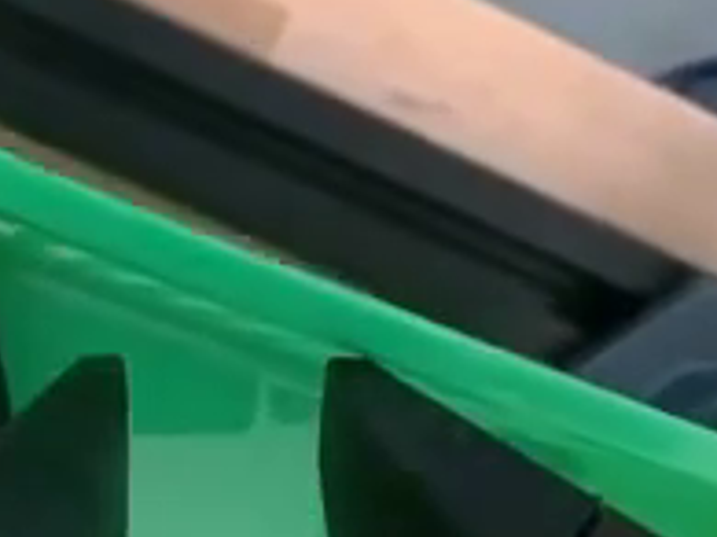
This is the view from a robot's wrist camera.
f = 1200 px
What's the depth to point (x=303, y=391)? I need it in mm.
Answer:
Around 168 mm
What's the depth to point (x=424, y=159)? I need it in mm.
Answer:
Around 154 mm
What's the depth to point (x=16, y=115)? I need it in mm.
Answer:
Around 143 mm
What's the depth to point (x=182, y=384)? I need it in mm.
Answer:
Around 163 mm
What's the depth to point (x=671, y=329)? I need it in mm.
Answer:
Around 155 mm
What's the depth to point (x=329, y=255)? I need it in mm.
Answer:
Around 156 mm
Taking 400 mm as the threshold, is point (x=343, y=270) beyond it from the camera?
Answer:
No
